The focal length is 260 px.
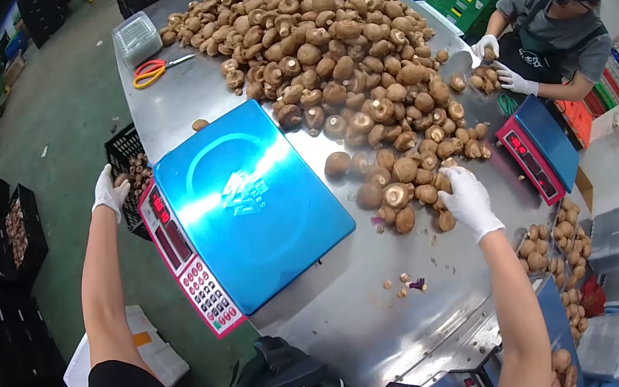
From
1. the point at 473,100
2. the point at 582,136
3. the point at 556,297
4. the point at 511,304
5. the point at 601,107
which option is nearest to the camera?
the point at 511,304

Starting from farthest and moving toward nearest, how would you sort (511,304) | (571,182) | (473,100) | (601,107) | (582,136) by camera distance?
(601,107)
(582,136)
(473,100)
(571,182)
(511,304)

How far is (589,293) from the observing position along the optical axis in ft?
1.47

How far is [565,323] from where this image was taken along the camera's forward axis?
299 mm

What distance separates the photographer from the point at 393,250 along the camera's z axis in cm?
49.9

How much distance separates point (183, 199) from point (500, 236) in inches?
19.43

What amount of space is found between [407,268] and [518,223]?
40.4cm

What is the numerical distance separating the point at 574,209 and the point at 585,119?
113.0 centimetres

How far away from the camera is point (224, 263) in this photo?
36.4 centimetres

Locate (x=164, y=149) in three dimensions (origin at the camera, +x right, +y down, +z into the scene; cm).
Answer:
(-32.3, -9.9, 50.8)

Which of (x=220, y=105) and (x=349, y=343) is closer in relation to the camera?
(x=349, y=343)

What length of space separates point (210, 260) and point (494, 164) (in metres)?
0.74

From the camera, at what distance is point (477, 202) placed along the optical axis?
0.35 meters

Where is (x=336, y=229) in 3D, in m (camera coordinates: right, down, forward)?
(0.041, 0.054, 0.391)

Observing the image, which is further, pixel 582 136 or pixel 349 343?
pixel 582 136

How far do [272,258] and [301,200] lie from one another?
0.10 metres

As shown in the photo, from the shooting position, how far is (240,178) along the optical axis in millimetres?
401

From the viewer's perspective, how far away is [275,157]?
41.7cm

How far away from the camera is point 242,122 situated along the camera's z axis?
0.44 meters

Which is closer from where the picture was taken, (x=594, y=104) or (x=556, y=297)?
(x=556, y=297)

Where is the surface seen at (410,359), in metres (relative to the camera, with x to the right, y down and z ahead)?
(0.196, 0.344, 0.433)

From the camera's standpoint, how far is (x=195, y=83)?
593 mm

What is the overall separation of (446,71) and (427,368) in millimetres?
883
